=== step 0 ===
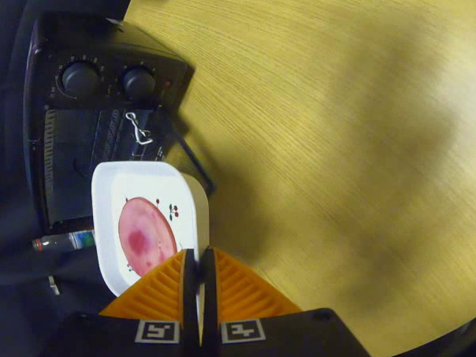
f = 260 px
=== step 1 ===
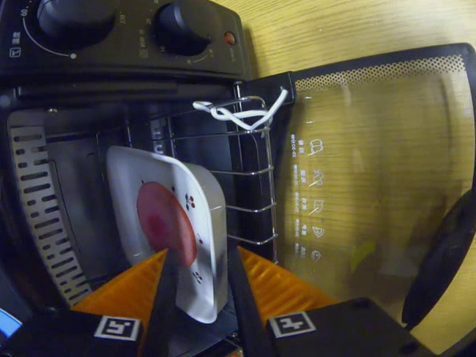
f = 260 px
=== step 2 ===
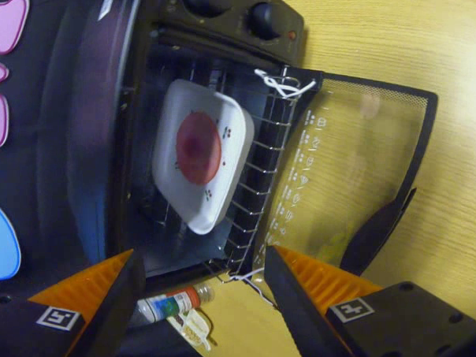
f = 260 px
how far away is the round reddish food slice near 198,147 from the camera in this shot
About 10.3 inches from the camera.
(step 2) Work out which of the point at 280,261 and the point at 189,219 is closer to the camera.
That would be the point at 280,261.
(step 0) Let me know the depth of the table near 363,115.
It's 7.4 inches away.
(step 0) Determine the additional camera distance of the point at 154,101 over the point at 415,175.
Just about 4.7 inches.
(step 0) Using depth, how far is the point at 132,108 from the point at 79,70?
roughly 3.9 inches
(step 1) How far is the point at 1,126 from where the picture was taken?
About 2.6 inches from the camera.
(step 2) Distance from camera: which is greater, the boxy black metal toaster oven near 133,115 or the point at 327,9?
The point at 327,9 is further away.
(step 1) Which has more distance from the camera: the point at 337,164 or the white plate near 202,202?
That would be the point at 337,164.
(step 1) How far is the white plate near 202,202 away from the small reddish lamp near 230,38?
Around 5.0 inches, point to point.
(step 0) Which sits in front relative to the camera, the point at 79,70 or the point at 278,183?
That's the point at 79,70.
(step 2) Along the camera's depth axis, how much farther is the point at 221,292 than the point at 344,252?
I'd say 6.5 inches.
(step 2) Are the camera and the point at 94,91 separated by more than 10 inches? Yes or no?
no
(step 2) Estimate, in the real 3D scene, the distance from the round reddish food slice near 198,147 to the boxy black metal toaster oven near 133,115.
About 4.7 inches, straight-line.
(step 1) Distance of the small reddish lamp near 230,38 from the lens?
It's roughly 6.0 inches from the lens.
